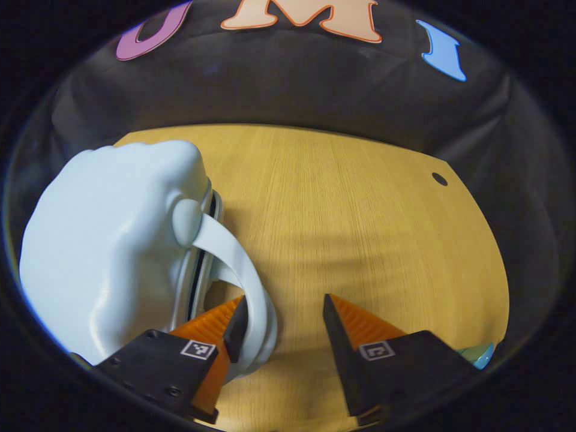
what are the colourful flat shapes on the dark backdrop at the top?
letters
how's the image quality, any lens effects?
clear, with fisheye distortion and dark corners
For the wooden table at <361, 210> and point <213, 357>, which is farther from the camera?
wooden table at <361, 210>
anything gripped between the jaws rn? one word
nothing
